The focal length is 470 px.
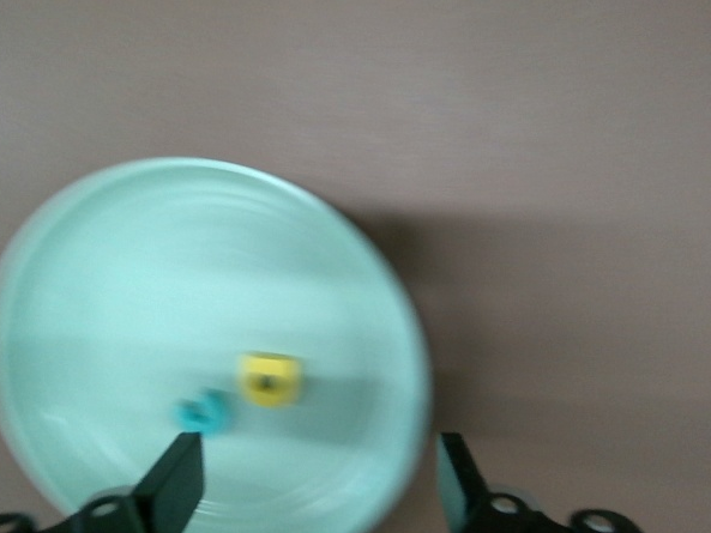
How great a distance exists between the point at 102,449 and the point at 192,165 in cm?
15.4

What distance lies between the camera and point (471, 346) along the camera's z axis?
0.22 metres

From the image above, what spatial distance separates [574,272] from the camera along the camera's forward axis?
208 millimetres

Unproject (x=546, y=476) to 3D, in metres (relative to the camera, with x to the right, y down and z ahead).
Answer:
(0.093, 0.103, 0.226)

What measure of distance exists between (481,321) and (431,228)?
50mm

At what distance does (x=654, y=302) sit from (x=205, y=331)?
0.21 metres

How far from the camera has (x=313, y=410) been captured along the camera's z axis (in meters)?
0.22

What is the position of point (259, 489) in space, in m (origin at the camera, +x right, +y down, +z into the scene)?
(-0.049, 0.113, 0.233)

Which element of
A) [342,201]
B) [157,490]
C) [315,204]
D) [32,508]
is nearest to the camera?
[157,490]

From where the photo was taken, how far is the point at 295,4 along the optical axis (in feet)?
0.65

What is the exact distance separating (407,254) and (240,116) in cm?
9.8

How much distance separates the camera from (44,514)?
0.25m

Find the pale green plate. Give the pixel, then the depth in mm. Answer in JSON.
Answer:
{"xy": [108, 268], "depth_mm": 218}

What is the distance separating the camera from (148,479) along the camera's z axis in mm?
120

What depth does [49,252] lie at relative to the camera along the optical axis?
207 millimetres

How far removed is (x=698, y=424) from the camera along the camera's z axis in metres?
0.21

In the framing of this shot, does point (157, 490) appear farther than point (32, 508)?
No

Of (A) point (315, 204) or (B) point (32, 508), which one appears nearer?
(A) point (315, 204)
